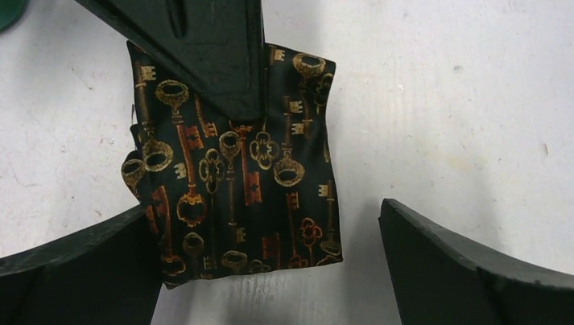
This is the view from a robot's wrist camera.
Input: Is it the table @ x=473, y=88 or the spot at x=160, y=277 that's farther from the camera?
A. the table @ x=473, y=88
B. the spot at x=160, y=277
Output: A
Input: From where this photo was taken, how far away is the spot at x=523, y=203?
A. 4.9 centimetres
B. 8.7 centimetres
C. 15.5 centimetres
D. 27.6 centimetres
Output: C
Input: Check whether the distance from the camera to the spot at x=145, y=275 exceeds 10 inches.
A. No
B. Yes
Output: A
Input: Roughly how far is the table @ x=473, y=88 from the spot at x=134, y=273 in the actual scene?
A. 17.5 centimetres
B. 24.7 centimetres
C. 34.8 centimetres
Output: A
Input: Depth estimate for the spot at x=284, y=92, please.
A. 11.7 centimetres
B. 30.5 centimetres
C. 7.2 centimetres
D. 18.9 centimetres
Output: A
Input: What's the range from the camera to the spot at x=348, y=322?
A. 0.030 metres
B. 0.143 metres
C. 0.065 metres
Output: B
